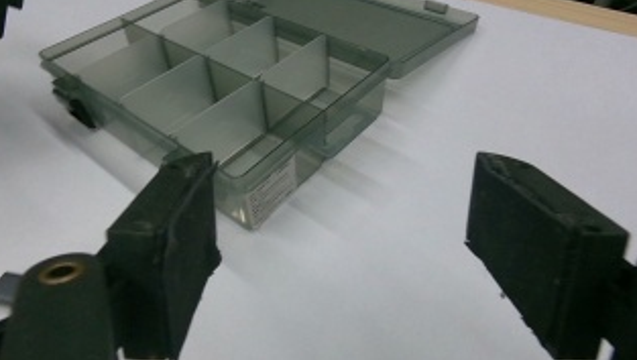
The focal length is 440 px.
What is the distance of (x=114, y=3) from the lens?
42.5 centimetres

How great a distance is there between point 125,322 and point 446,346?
15.0 centimetres

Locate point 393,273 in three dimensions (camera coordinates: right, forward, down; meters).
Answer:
(0.035, 0.210, 0.044)

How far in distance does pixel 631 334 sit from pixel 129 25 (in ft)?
1.100

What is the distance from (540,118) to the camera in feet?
0.926

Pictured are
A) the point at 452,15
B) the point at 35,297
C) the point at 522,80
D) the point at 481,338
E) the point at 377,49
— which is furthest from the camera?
the point at 452,15

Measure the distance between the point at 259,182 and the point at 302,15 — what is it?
0.233 m

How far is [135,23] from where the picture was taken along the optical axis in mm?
327

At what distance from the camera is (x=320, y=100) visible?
303mm

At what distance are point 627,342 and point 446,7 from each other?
0.356 meters

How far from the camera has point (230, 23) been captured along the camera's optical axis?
34.0cm

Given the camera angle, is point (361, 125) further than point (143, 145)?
Yes

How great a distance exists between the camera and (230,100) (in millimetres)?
240

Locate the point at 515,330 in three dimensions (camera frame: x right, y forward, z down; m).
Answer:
(0.083, 0.191, 0.063)

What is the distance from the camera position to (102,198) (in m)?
0.248

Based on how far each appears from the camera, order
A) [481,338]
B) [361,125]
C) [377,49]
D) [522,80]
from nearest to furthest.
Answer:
[481,338] < [361,125] < [522,80] < [377,49]

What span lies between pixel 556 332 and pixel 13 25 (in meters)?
0.489

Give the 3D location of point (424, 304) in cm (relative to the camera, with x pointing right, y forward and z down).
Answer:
(4.7, 20.0, 5.5)

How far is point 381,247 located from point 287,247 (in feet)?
0.152

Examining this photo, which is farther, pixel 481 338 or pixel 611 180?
pixel 611 180

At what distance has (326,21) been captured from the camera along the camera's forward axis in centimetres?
37.8

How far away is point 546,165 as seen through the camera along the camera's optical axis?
0.835ft

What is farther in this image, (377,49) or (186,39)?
(377,49)
